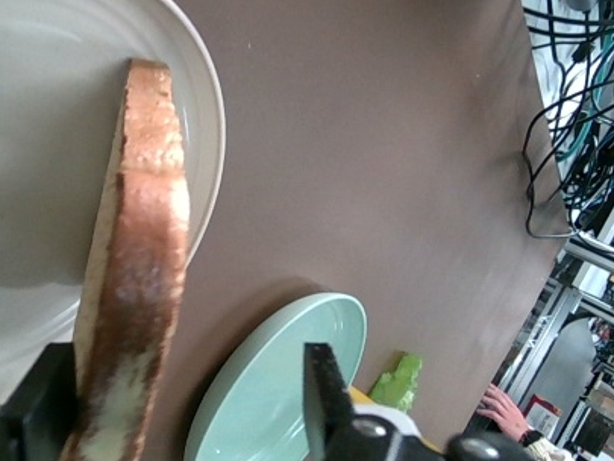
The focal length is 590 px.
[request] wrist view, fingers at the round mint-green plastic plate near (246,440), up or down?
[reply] Camera frame says down.
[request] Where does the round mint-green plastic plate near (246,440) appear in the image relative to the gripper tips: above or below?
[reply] In the image, the round mint-green plastic plate near (246,440) is below the gripper tips.
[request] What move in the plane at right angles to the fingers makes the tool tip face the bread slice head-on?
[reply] You'd go 10 mm to the left and 41 mm up.
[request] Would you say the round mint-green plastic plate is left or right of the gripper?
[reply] Right, as far as I can tell.
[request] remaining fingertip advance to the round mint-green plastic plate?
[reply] 292 mm from the fingertips.
